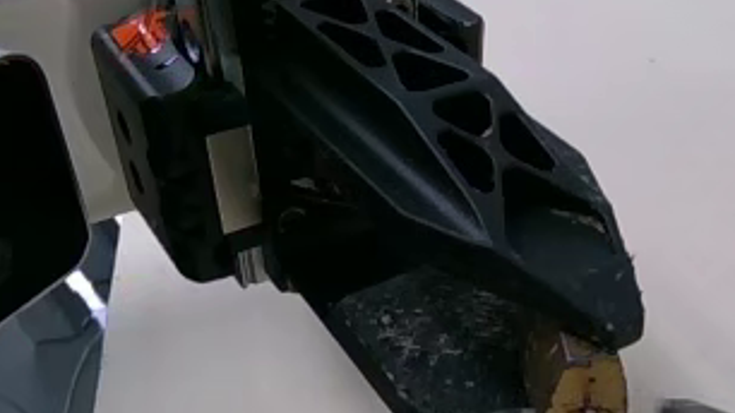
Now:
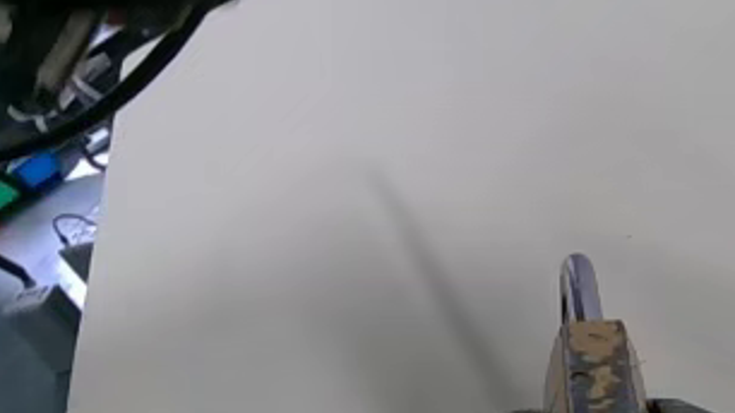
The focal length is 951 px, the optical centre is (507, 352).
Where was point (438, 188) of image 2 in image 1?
hidden
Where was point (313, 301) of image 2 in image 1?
hidden
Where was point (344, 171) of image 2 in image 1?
hidden
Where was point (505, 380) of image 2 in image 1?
hidden
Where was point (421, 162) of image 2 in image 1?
hidden
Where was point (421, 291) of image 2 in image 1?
hidden
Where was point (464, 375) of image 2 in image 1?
hidden
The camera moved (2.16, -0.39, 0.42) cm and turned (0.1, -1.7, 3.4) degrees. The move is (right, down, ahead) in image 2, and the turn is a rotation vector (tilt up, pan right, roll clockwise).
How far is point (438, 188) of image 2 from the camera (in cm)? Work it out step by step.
Match in image 1: hidden, so can't triangulate
Depth by eye ≈ 32.8 cm
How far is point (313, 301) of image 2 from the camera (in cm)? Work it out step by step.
Match in image 1: hidden, so can't triangulate
Depth by eye ≈ 31.1 cm
